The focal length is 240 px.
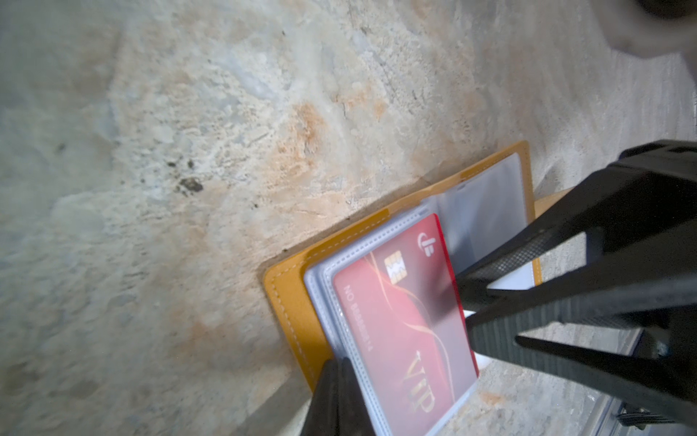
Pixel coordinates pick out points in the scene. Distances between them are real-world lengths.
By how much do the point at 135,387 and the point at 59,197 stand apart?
0.177 feet

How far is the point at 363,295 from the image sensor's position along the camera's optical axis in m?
0.09

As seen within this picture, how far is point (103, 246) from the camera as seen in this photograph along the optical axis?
0.221 ft

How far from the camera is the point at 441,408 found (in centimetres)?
11.1

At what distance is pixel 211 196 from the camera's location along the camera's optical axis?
3.09 inches

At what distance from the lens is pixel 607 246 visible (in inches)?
3.86

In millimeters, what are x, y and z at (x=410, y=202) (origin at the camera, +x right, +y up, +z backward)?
(35, 13, -112)

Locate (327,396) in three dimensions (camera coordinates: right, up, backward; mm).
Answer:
(-2, -45, -72)

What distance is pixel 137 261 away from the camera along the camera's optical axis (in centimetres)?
7.1

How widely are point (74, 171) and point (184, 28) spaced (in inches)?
1.93

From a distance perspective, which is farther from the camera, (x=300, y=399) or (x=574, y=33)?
(x=574, y=33)

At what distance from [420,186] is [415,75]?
4.9 cm

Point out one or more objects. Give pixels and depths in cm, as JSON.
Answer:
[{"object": "mustard card holder", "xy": [290, 302], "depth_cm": 8.8}, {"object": "red VIP credit card", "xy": [403, 321], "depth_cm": 10.0}]

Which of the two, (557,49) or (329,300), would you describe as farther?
(557,49)

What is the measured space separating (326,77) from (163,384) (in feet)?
0.37

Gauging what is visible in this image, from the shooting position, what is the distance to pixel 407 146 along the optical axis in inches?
4.46

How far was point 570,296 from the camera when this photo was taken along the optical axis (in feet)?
0.25

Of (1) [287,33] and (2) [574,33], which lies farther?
(2) [574,33]
